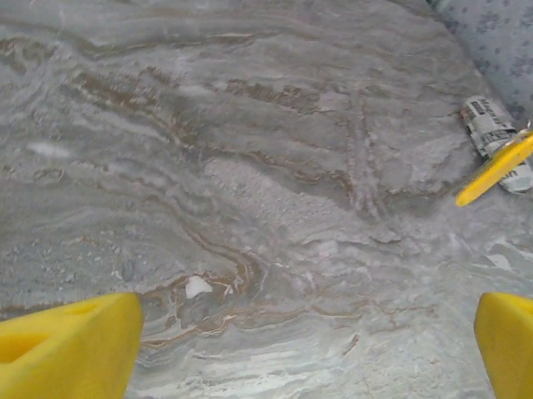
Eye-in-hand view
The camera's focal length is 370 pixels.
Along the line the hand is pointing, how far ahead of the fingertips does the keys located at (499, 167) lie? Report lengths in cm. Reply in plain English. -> The forward offset of the keys located at (499, 167) from the gripper's fingertips along the gripper's pointing direction is 8.6 cm.
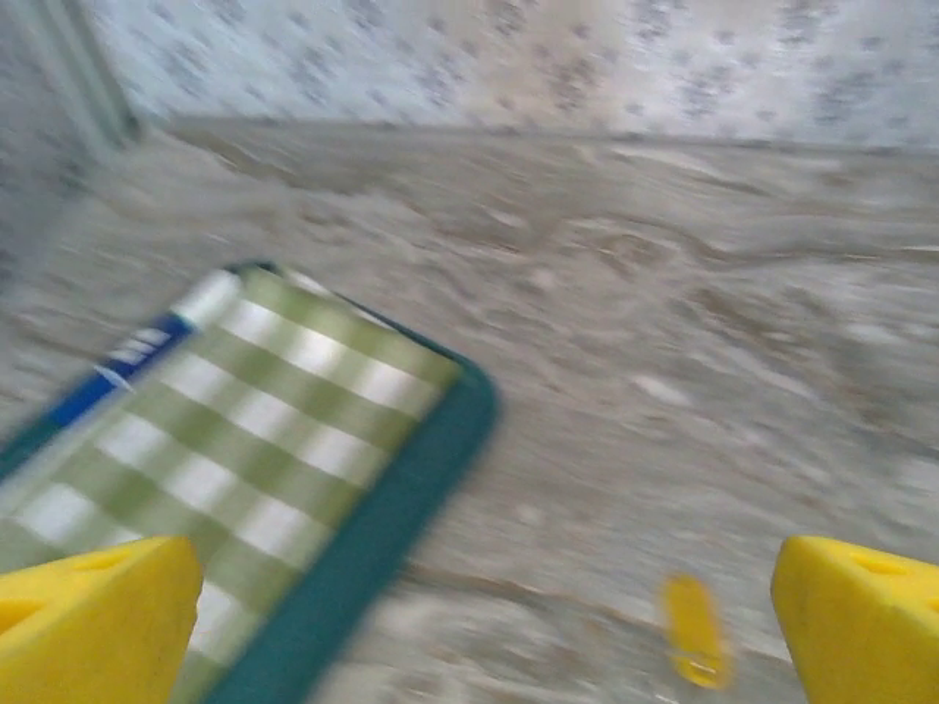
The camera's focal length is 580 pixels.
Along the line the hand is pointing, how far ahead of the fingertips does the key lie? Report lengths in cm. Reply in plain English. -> The forward offset of the key from the gripper's fingertips along the gripper's pointing direction is 11.5 cm.
